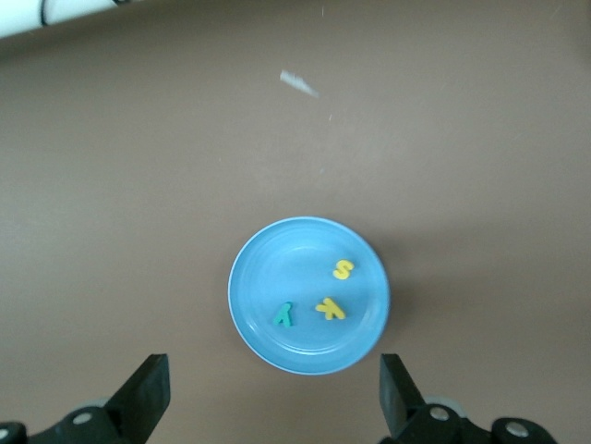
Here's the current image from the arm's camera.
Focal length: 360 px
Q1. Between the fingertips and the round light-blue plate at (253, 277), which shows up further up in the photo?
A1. the round light-blue plate at (253, 277)

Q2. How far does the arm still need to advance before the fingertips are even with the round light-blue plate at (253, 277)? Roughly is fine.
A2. 11 inches

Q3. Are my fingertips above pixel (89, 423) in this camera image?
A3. yes

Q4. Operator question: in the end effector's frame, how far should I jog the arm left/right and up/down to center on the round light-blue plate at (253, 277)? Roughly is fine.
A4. 2 inches to the left, then 1 inch down

